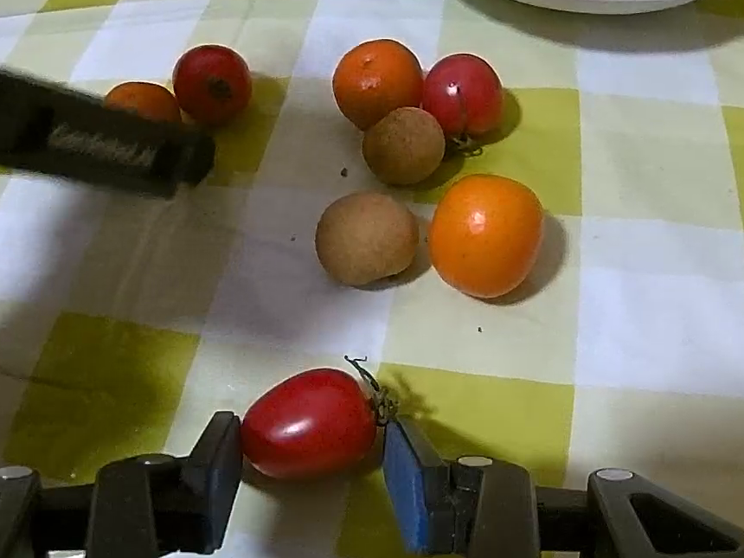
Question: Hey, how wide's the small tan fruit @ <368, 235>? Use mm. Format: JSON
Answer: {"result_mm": 30}

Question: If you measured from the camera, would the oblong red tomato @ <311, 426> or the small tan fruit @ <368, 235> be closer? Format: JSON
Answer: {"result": "oblong red tomato"}

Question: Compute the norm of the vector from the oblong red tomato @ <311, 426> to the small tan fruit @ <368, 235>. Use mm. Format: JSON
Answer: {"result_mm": 64}

